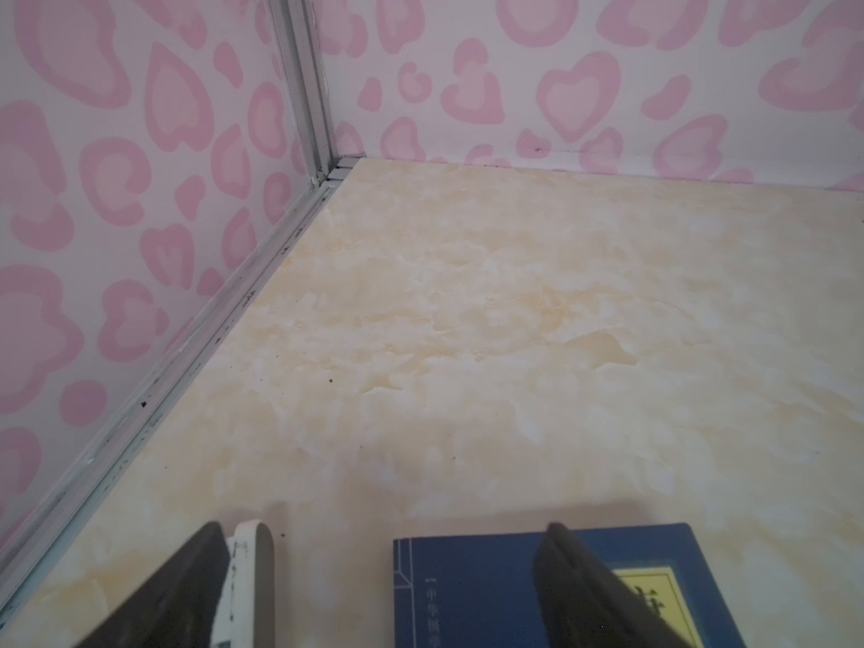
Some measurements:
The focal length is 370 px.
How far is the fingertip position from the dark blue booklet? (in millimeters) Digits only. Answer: 94
